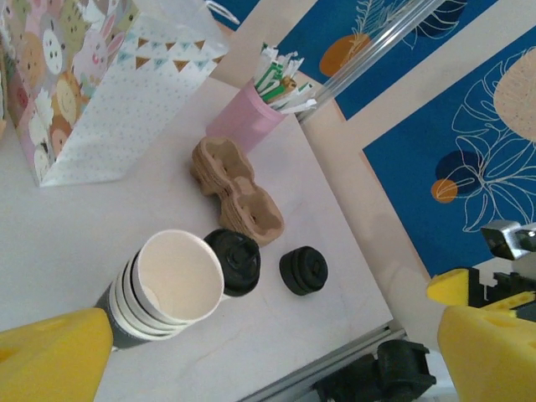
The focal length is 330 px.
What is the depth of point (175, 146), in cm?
62.1
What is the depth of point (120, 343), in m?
0.33
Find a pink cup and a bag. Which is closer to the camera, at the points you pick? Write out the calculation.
Pink cup: at (246, 121), depth: about 64.9 cm
Bag: at (101, 73), depth: about 30.4 cm
Comparison: 30.4 < 64.9
Closer: bag
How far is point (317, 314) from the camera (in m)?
0.65
